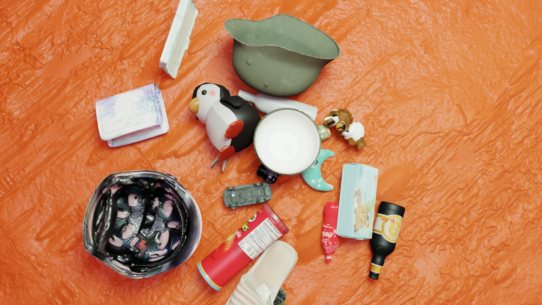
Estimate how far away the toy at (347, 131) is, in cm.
94.7
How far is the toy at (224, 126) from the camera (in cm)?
93.0
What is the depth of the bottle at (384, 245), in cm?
92.4
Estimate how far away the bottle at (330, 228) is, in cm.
93.5
